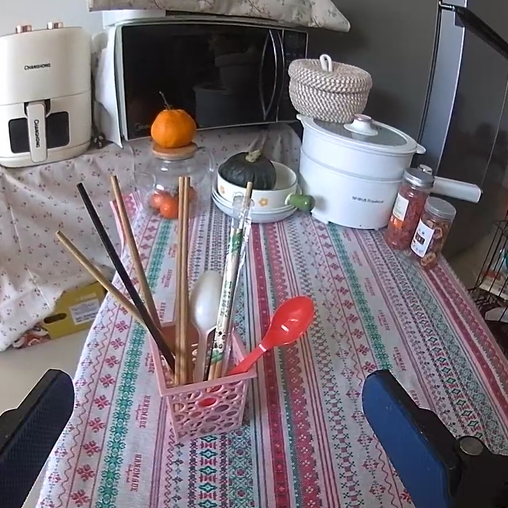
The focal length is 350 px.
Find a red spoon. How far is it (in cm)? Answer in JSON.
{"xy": [291, 319], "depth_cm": 24.8}
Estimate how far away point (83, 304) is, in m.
0.78
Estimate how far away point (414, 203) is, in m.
0.53
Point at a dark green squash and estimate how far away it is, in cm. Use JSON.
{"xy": [241, 169], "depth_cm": 60.3}
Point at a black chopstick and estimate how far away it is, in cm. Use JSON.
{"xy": [144, 316], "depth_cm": 27.1}
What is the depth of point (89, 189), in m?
0.71
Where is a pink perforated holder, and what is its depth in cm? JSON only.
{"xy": [207, 408], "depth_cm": 28.7}
